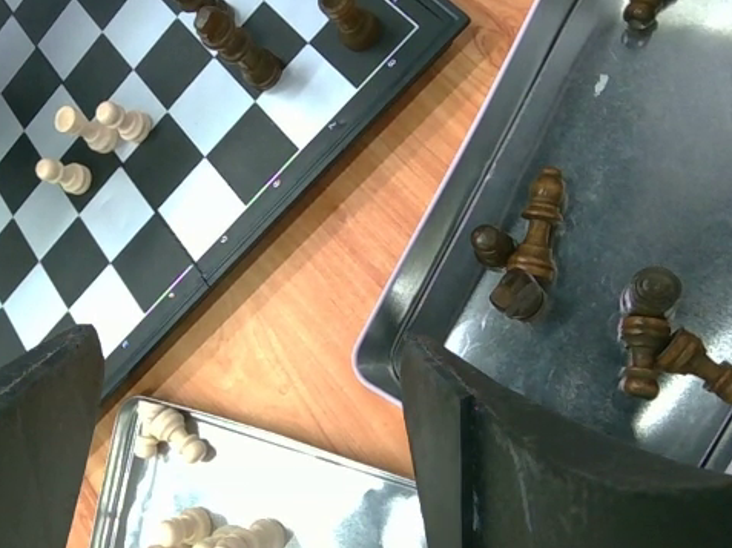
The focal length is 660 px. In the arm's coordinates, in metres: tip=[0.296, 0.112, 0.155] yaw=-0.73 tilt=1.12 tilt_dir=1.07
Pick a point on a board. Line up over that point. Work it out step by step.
Board: at (48, 28)
Where the gripper would land: (373, 362)
Error right in the image ≈ -0.196 m
Error up in the image ≈ 0.198 m
Image right, in the arm's axes = (cos(yaw), sin(yaw)) = (cos(-0.73), sin(-0.73)) = (0.745, -0.667)
Image up, in the arm's axes = (-sin(yaw), cos(yaw)) = (0.667, 0.745)
Move = error right × image right + error up × image up = -0.196 × (0.745, -0.667) + 0.198 × (0.667, 0.745) = (-0.014, 0.278) m
Target = tip + move = (0.296, 0.112) + (-0.014, 0.278) = (0.282, 0.390) m
Distance to move = √((-0.014)² + 0.278²) = 0.278 m
Lined up before the move (within 0.02 m)? 0.278 ≥ 0.02, so no
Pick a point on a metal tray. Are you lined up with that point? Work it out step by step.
Metal tray: at (680, 120)
Where the gripper would land: (373, 362)
Error right in the image ≈ 0.108 m
Error up in the image ≈ 0.087 m
Image right, in the arm's axes = (cos(yaw), sin(yaw)) = (cos(-0.73), sin(-0.73)) = (0.745, -0.667)
Image up, in the arm's axes = (-sin(yaw), cos(yaw)) = (0.667, 0.745)
Move = error right × image right + error up × image up = 0.108 × (0.745, -0.667) + 0.087 × (0.667, 0.745) = (0.138, -0.007) m
Target = tip + move = (0.296, 0.112) + (0.138, -0.007) = (0.434, 0.105) m
Distance to move = √(0.138² + (-0.007)²) = 0.138 m
Lined up (within 0.02 m)? 0.138 ≥ 0.02, so no
